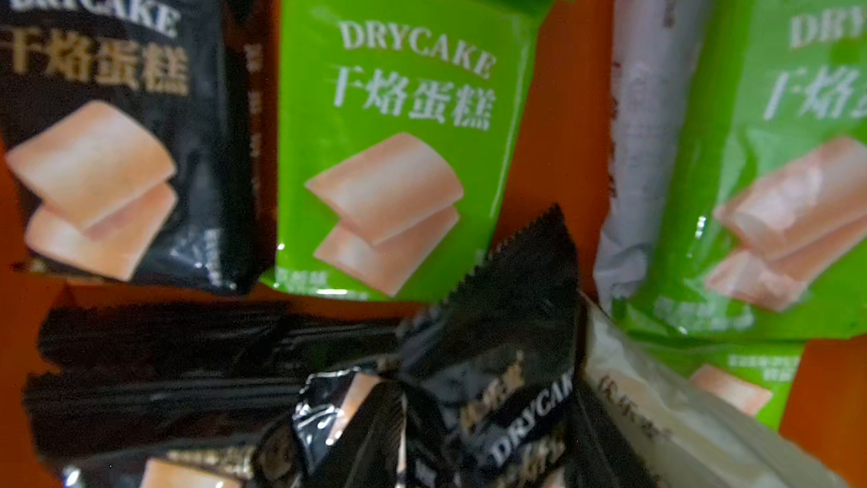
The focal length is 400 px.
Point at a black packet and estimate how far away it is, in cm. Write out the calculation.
Location: (488, 346)
Edges: (400, 366), (572, 380)
Span in pixels = sqrt((572 - 400)**2 + (380 - 366)**2) = 173 px
Physical span ~ 3.3 cm
Depth = focal length * physical span / span in pixels = 400 * 3.3 / 173 = 7.6 cm
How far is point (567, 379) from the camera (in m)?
0.078
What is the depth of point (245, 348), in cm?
9.1
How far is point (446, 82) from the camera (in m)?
0.076
